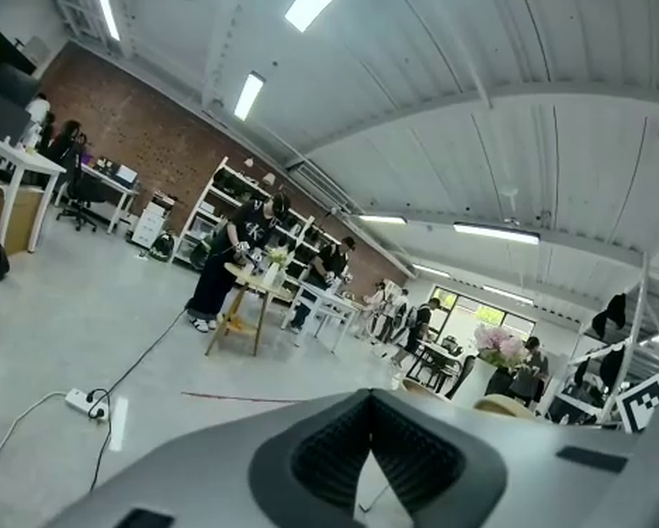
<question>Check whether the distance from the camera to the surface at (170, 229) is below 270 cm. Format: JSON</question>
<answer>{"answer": false}</answer>
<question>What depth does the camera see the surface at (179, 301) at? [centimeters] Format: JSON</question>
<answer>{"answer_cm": 218.4}</answer>
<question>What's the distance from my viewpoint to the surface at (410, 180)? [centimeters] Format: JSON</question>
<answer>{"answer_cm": 297.5}</answer>
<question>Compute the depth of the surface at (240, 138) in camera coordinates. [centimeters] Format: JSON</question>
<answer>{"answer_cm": 393.4}</answer>
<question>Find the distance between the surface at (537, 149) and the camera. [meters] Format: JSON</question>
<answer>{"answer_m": 1.236}</answer>
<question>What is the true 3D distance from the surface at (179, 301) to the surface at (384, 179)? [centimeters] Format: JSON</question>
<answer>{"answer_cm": 337.6}</answer>
